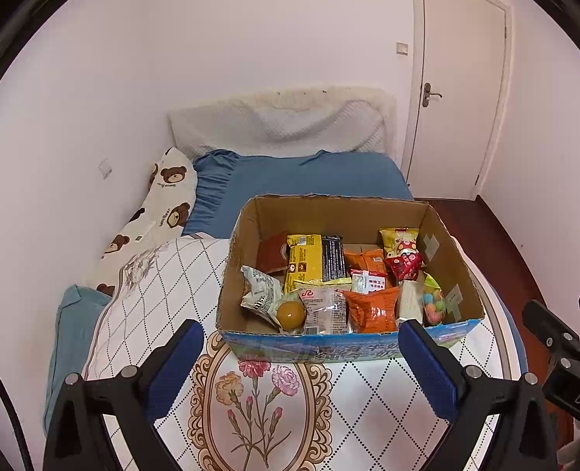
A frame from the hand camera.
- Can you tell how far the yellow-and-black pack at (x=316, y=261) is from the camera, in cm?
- 38.1 centimetres.
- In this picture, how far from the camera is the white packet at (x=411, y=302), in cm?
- 32.0 centimetres.
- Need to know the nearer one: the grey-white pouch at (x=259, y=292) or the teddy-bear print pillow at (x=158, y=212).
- The grey-white pouch.
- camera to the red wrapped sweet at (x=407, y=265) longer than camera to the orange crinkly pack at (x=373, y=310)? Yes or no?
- Yes.
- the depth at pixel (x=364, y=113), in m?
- 1.336 metres.
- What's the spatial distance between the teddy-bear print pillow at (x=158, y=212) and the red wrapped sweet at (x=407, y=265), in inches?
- 46.5 inches.
